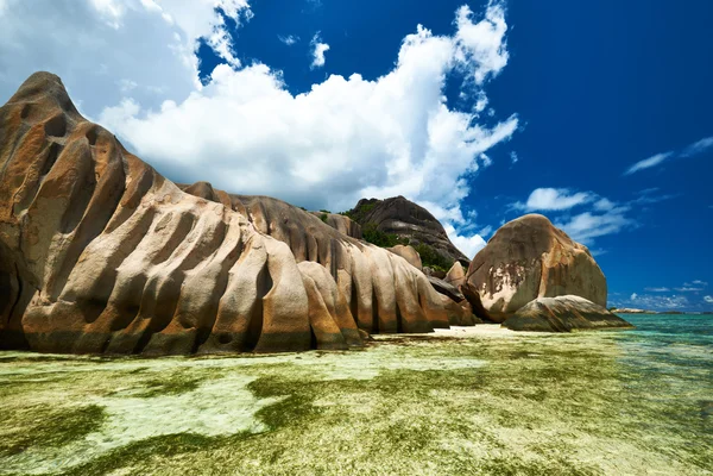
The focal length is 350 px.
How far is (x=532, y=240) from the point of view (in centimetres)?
3000

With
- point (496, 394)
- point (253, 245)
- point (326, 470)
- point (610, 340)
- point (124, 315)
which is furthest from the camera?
point (610, 340)

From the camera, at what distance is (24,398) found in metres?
4.14

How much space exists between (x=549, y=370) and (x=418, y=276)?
10.5 metres

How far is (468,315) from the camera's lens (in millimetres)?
21531

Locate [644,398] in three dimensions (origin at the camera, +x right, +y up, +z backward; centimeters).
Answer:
(358, -198, -434)

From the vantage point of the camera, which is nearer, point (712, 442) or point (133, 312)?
point (712, 442)

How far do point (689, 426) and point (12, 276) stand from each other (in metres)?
13.0

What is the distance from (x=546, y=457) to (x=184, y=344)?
24.6 ft

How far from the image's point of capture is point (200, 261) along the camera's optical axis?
30.7ft

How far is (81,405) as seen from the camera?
3861 mm

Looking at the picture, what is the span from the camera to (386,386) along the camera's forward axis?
4.77 m

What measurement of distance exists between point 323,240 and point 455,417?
1354cm

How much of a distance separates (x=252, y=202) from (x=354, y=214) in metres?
56.7

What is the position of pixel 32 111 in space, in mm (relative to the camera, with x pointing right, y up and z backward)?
(-9270, 3623, -10000)

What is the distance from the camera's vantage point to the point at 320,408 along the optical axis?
3.78m

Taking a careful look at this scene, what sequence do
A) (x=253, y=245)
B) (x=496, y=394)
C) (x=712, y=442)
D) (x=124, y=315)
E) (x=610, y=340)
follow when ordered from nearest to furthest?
(x=712, y=442) < (x=496, y=394) < (x=124, y=315) < (x=253, y=245) < (x=610, y=340)

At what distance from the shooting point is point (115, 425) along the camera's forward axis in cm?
327

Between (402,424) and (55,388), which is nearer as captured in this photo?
(402,424)

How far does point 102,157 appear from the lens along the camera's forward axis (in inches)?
394

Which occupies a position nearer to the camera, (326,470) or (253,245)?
(326,470)

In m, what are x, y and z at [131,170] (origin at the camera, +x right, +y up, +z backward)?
(-6.67, 1.99, -10.35)

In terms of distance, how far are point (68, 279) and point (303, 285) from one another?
5.57 m
